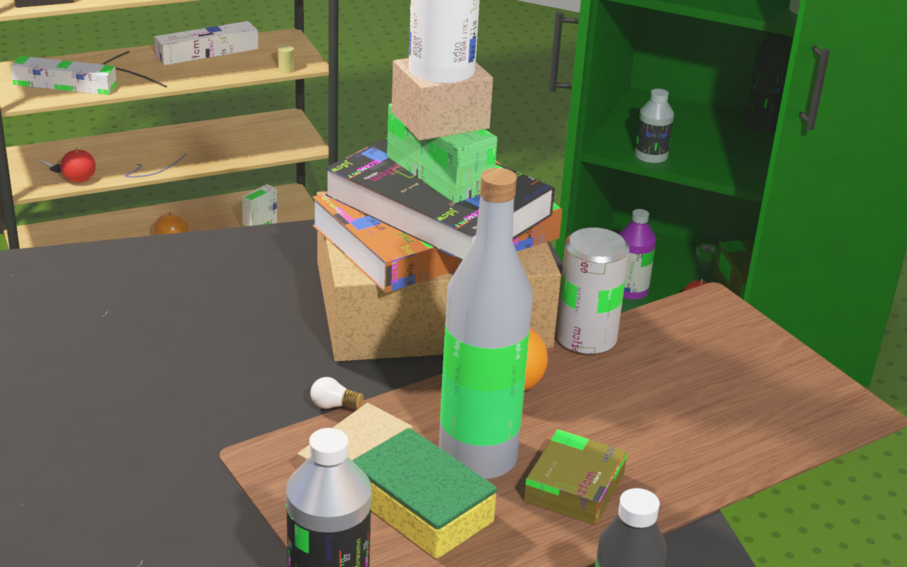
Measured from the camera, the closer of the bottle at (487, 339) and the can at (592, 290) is the bottle.
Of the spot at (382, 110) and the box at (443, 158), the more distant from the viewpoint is the spot at (382, 110).
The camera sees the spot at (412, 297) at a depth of 5 ft.
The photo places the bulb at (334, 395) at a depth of 5 ft.
